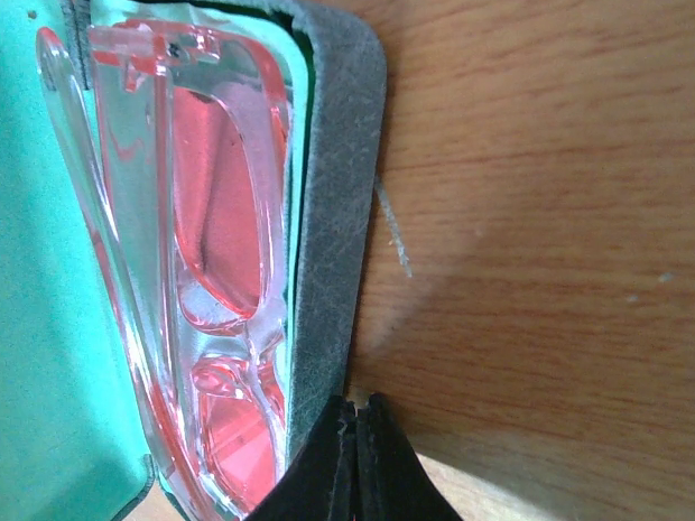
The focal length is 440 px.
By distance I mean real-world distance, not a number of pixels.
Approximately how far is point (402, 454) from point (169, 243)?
0.082 m

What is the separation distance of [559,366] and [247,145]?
68mm

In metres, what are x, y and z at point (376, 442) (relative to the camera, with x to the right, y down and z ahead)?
(0.005, 0.029, 0.071)

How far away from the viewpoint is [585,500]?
6.9 centimetres

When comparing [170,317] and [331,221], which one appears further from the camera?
[170,317]

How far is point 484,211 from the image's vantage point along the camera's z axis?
0.064 metres

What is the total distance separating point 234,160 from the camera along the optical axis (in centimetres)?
9.0

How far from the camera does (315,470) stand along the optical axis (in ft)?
0.205

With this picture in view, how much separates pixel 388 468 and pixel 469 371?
23 mm

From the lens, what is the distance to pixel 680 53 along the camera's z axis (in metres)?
0.044

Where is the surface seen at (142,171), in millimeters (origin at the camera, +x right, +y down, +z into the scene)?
(-53, -23, 113)

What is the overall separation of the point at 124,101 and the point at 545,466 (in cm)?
11.8

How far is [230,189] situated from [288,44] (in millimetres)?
44

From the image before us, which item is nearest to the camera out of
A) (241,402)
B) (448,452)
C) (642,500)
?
(642,500)

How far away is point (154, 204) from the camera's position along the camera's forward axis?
0.378ft

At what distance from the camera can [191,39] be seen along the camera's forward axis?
3.21 inches

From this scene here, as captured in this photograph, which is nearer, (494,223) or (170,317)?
(494,223)

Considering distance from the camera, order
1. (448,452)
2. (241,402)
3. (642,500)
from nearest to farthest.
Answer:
1. (642,500)
2. (448,452)
3. (241,402)

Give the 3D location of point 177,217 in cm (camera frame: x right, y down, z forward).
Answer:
(-4.3, -1.1, 11.1)

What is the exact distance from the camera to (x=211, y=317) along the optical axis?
114 mm

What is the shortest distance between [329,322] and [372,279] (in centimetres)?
1.1

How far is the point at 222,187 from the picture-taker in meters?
0.096

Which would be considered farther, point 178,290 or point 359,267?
point 178,290
